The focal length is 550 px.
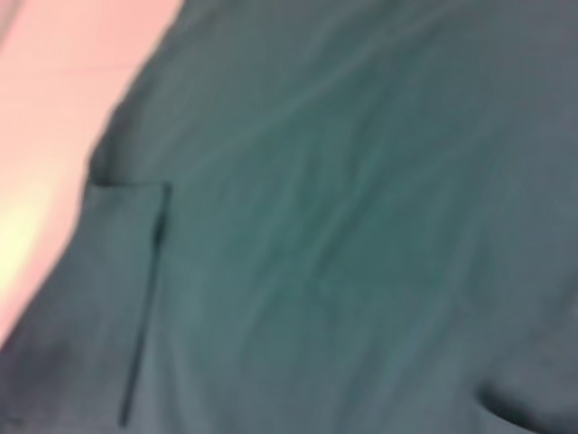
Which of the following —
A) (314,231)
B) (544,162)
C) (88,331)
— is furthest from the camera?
(88,331)

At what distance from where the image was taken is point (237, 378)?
339 millimetres

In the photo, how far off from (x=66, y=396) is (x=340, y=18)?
350 mm

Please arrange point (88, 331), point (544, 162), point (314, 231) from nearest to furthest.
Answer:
point (544, 162) → point (314, 231) → point (88, 331)

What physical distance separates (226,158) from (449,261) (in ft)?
0.645

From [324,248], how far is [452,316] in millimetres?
91

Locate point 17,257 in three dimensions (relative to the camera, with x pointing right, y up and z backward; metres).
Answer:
(-0.261, -0.036, -0.519)

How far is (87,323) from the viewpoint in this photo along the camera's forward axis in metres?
0.428

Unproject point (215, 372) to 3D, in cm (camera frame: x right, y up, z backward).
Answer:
(-5.0, -9.8, -34.8)

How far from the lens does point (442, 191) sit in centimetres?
31.6

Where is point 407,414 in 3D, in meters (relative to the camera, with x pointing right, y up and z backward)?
(0.057, -0.099, -0.278)

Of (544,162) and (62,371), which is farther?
(62,371)

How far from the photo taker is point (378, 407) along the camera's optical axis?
0.942ft

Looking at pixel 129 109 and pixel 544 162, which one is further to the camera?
pixel 129 109

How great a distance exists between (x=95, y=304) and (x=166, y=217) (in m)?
0.088

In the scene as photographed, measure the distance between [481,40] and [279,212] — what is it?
0.555 feet

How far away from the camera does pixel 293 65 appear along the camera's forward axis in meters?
0.427

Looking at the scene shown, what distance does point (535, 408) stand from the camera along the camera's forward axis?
0.822ft

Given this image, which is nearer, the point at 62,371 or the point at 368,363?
the point at 368,363

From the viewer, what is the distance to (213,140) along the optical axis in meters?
0.438

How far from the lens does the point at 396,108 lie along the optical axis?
0.357 metres

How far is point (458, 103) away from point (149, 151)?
26.7 centimetres

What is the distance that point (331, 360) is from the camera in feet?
1.021
